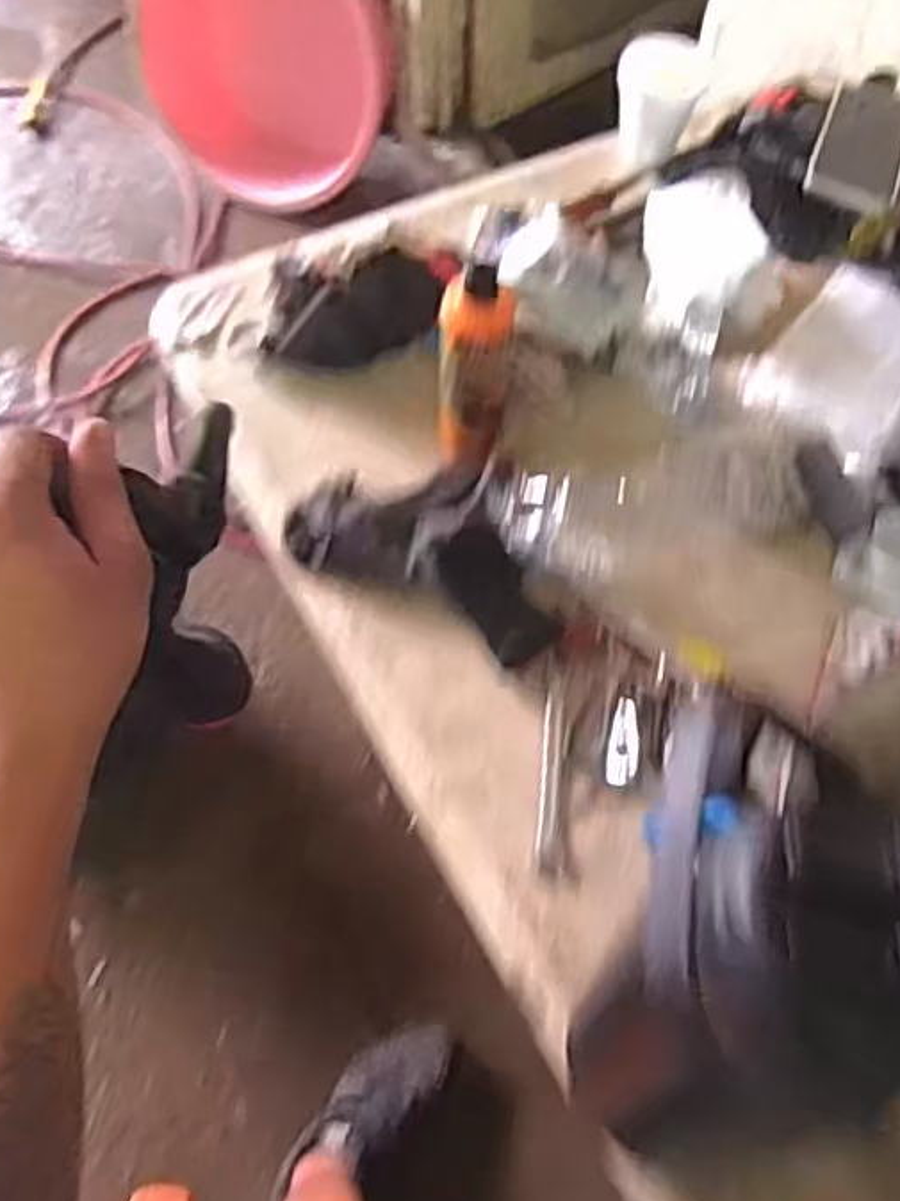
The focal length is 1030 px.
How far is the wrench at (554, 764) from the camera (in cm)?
68.6
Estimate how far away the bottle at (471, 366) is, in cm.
74.5
